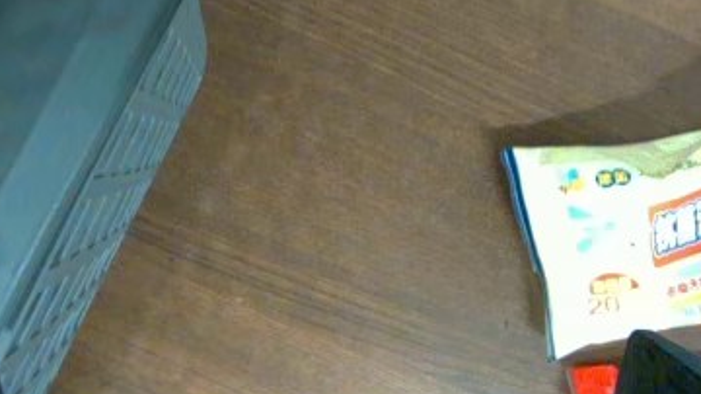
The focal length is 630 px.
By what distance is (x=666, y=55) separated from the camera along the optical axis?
0.432 meters

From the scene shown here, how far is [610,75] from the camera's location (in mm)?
431

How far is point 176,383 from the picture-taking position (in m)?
0.421

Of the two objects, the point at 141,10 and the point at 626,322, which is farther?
the point at 626,322

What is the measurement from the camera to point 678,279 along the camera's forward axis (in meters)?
0.407

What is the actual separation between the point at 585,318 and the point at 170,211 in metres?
0.277

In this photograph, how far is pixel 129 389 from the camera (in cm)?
42.0

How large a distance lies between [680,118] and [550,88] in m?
0.090

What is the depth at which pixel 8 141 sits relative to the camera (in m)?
0.385

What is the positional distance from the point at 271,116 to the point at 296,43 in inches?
2.03

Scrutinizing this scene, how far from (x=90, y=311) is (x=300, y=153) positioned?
174 millimetres

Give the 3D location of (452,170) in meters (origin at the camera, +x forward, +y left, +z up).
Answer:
(0.427, -0.067, 0.018)

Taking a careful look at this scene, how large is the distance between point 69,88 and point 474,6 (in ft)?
1.113

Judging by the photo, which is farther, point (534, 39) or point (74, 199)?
point (534, 39)

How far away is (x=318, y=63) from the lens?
1.375ft

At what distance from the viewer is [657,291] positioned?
409 millimetres

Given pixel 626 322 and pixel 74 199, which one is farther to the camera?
pixel 626 322

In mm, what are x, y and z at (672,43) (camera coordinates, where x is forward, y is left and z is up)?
(432, -218, 104)

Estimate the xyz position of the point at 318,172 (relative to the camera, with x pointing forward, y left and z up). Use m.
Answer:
(0.422, 0.022, 0.017)

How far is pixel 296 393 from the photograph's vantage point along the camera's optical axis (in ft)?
1.399

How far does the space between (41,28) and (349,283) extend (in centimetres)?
25.8
